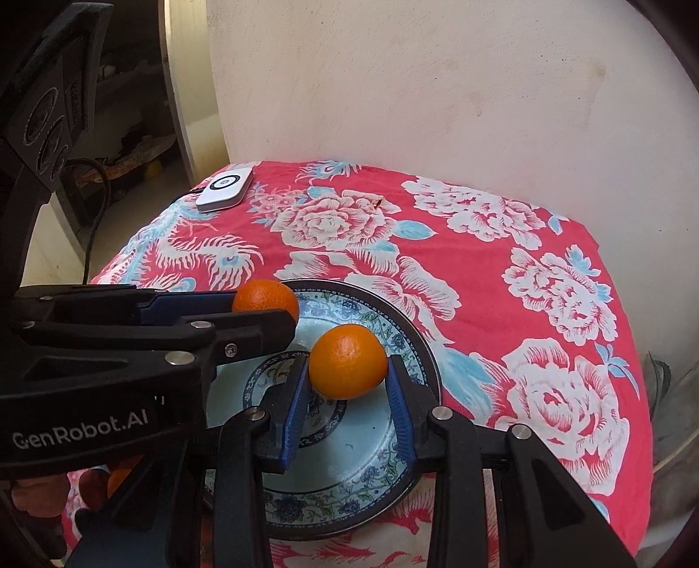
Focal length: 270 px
Where is the orange at [348, 361] relative to the red floral cloth at [506, 286] in the image, left or right?

left

I need to know whether the orange at [348, 361] is too wide for fingers that open to 6.9 cm. Is it?

no

As seen in the frame, should the blue-patterned plate at [345, 476] be carried up or down to reach the red floral cloth at [506, 286]?

up

From the camera's view, does the blue-patterned plate at [345, 476] sit to the right or to the left of the red floral cloth at [506, 286]?

left

Does the orange at [348, 361] lie farther from the camera than the red floral cloth at [506, 286], or closer to it?

closer

In the image, is the blue-patterned plate at [345, 476] down or up with respect to the orange at [348, 361]?

down

